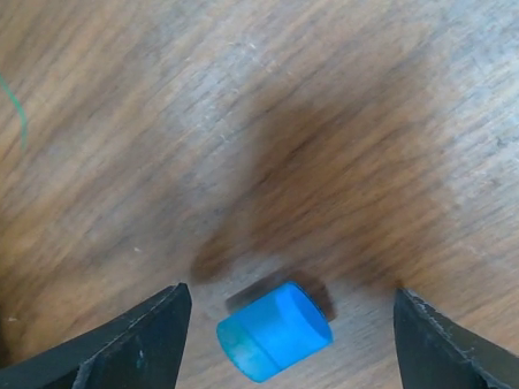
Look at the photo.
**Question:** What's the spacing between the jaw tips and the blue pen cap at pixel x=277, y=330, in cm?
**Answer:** The blue pen cap at pixel x=277, y=330 is 1.2 centimeters away.

